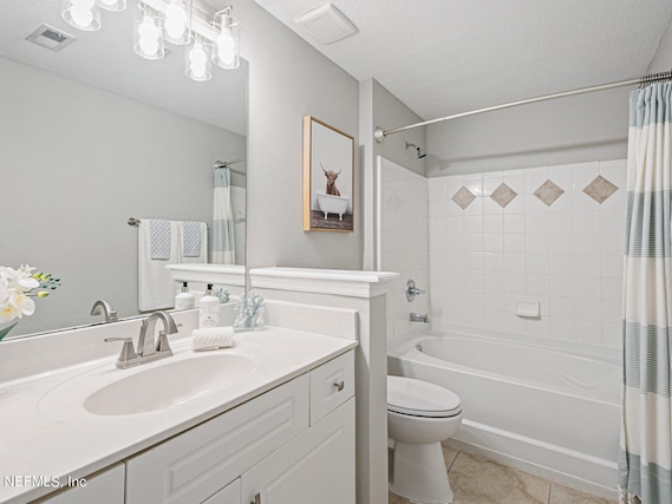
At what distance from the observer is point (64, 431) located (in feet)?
2.11

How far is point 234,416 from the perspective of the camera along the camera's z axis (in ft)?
2.59

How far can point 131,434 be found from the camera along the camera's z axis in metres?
0.63

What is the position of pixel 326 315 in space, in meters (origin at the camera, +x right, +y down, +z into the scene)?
(-0.04, 0.25, 1.32)

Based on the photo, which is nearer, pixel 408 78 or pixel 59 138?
pixel 59 138

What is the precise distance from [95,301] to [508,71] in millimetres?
2570

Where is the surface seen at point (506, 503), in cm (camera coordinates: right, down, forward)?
(81, 119, 162)

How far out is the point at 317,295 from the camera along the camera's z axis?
1.36 metres

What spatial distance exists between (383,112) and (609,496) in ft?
8.27

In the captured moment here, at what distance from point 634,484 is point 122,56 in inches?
105

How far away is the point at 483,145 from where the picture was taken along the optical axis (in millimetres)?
2891

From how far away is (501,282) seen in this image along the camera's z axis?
2.77m

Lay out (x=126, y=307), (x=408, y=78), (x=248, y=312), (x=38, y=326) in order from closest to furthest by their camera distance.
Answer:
1. (x=38, y=326)
2. (x=126, y=307)
3. (x=248, y=312)
4. (x=408, y=78)

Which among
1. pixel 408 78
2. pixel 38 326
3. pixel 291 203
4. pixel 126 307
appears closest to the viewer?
pixel 38 326

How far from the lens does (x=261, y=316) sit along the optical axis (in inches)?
55.8

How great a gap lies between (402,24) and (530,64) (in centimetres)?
95

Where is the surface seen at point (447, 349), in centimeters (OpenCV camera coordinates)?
(88, 78, 271)

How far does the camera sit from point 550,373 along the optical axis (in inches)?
94.5

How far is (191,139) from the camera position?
1.33m

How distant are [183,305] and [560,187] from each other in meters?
2.68

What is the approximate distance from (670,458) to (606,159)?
1.89m

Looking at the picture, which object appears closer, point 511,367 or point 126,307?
point 126,307

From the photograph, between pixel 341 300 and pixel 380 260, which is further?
pixel 380 260
